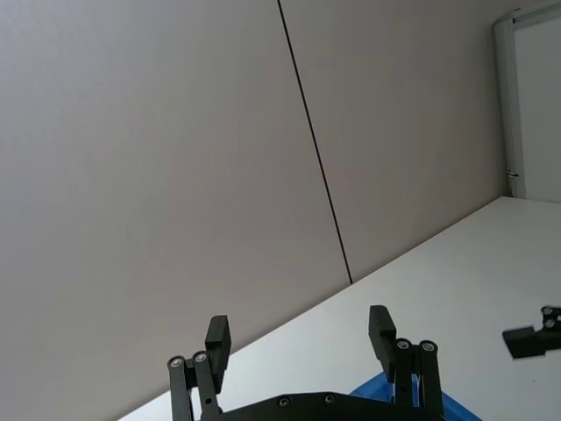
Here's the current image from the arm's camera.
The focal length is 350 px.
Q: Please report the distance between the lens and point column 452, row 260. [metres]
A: 0.593 m
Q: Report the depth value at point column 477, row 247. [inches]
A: 24.0 in
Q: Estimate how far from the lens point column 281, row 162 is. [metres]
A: 0.532 m
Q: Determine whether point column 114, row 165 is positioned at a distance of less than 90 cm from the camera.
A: yes
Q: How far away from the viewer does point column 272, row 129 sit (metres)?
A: 0.517 m
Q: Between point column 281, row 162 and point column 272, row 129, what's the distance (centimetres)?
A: 5.2 cm
